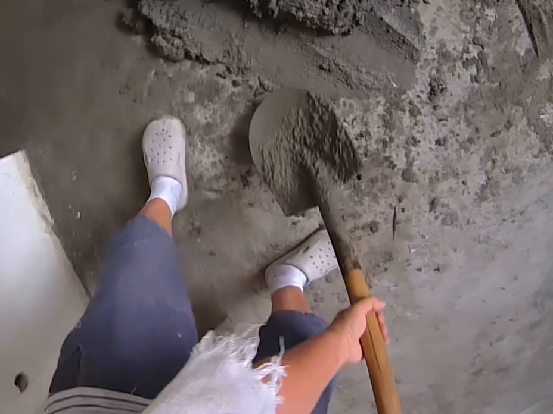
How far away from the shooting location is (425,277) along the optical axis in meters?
1.008

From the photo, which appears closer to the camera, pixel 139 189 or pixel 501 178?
pixel 501 178

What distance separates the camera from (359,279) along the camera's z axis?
59.0cm

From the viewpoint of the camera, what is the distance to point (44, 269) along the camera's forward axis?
953mm

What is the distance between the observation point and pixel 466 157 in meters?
0.864

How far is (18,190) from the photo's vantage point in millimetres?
903

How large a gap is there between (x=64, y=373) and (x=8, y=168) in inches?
30.85

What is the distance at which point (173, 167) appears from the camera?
88.0 centimetres

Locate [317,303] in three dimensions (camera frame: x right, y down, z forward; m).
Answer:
(0.126, 0.280, 1.051)

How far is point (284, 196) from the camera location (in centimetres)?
79.1

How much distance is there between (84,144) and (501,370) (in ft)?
5.533

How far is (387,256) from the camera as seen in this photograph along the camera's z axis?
99.1 centimetres

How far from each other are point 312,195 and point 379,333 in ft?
1.030

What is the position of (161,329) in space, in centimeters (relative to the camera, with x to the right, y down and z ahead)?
(-16.4, 17.9, 49.4)

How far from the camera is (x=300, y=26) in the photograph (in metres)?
0.778

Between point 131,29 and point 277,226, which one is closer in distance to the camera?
point 131,29

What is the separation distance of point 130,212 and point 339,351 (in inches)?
31.88

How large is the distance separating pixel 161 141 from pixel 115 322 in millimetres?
527

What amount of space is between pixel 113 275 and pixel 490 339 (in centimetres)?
122.0

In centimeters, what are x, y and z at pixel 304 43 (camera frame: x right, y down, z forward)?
(8.0, -38.4, 80.5)
